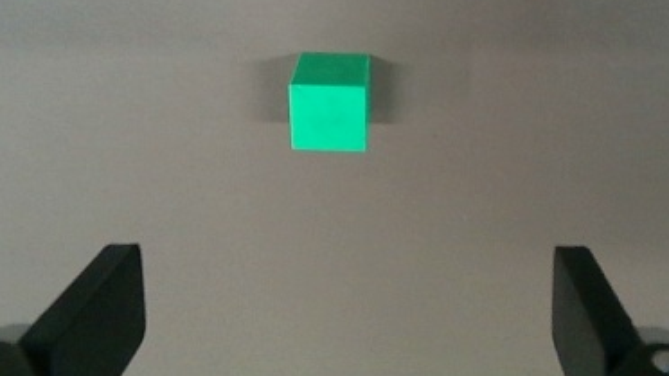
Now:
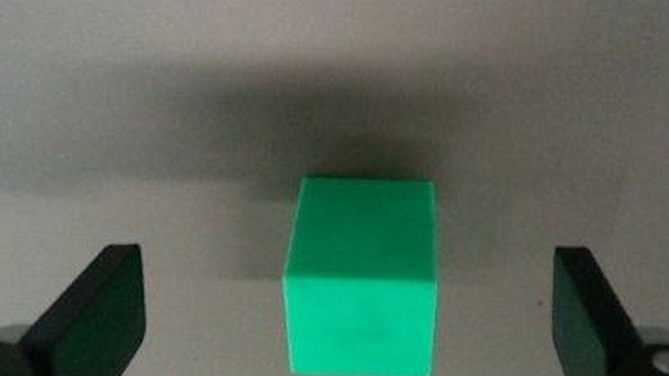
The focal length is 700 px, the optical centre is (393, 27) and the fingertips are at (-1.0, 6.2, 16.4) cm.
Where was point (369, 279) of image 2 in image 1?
[329, 89]
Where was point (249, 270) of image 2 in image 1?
[260, 114]
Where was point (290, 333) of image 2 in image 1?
[285, 120]
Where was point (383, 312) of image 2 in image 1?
[340, 105]
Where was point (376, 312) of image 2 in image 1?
[337, 105]
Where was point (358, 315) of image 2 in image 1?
[327, 108]
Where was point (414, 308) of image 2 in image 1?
[356, 102]
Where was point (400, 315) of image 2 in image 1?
[349, 107]
